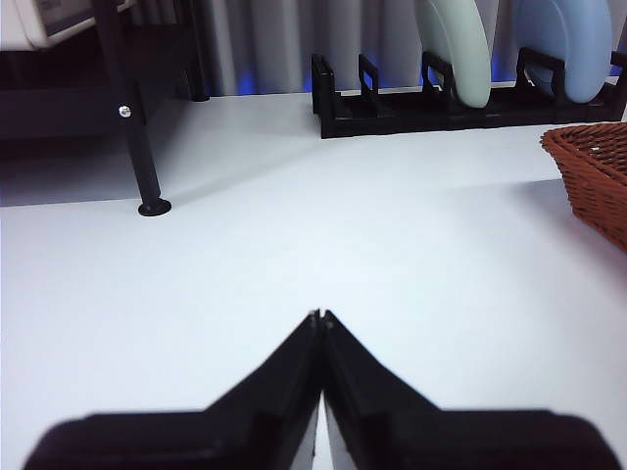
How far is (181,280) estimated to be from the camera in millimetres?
321

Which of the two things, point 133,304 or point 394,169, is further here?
point 394,169

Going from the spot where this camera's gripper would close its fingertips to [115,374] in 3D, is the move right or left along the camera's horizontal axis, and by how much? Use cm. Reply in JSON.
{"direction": "left", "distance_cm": 11.5}

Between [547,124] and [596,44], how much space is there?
10.7 cm

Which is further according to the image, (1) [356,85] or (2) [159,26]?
(1) [356,85]

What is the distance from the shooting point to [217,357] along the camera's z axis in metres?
0.26

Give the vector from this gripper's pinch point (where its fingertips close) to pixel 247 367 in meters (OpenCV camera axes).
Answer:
(-0.042, 0.048, 0.121)

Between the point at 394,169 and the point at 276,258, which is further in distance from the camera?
the point at 394,169

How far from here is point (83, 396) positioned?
0.24m

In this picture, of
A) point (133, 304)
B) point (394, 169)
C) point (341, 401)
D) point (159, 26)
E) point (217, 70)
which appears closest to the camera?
point (341, 401)

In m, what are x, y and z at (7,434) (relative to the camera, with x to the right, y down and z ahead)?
(-0.156, 0.099, 0.220)

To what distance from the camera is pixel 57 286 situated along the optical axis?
1.041 ft

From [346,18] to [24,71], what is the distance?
19.32 inches

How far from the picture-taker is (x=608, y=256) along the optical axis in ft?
1.11

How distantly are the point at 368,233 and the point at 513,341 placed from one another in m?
0.14

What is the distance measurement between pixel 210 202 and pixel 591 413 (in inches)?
13.16

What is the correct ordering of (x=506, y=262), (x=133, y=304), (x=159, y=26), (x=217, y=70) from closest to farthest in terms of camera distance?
(x=133, y=304) → (x=506, y=262) → (x=159, y=26) → (x=217, y=70)

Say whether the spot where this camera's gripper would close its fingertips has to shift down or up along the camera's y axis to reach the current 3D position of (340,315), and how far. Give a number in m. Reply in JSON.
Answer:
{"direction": "down", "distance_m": 0.025}

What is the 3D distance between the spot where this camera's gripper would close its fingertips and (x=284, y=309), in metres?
0.16

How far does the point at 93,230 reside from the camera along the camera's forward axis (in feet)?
1.25

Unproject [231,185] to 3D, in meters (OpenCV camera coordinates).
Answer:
(-0.091, -0.051, 0.452)

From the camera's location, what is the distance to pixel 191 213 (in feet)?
1.32

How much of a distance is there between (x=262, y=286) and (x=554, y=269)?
212mm

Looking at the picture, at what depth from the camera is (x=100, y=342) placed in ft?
0.89

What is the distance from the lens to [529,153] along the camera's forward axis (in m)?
0.51

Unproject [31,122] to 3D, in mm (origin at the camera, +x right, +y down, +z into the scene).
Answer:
(-220, -86, 339)

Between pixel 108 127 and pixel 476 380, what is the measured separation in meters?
0.32
